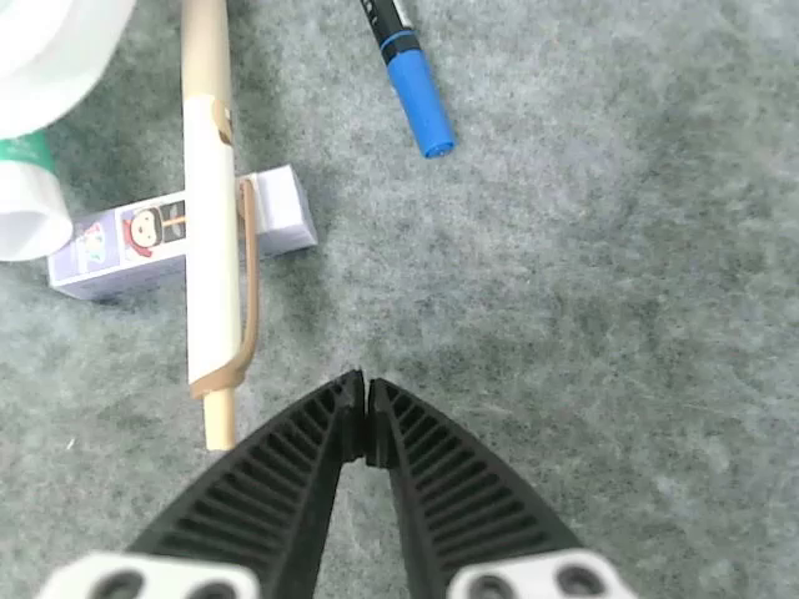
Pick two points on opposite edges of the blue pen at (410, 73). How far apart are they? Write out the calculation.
True size ≈ 1.0 cm
Edges: (391, 81), (430, 67)
Size in the image = √((430 - 391)² + (81 - 67)²) = 41 px
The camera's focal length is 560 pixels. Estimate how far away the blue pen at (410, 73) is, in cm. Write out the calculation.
Distance = focal length · true size / size in the image = 560 · 1.0 / 41 = 13.7 cm
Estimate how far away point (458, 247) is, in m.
0.146
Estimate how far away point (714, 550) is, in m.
0.135
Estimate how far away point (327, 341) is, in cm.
14.5
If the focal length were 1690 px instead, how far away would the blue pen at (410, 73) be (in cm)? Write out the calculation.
Distance = focal length · true size / size in the image = 1690 · 1.0 / 41 = 41.2 cm
